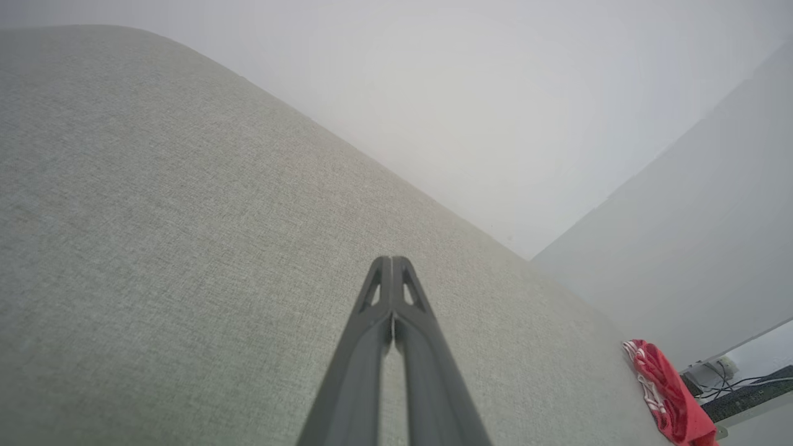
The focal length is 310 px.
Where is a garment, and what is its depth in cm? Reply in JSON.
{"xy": [686, 426], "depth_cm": 38.2}
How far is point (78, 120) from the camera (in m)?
0.211
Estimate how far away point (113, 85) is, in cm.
26.2
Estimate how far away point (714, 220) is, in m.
0.770
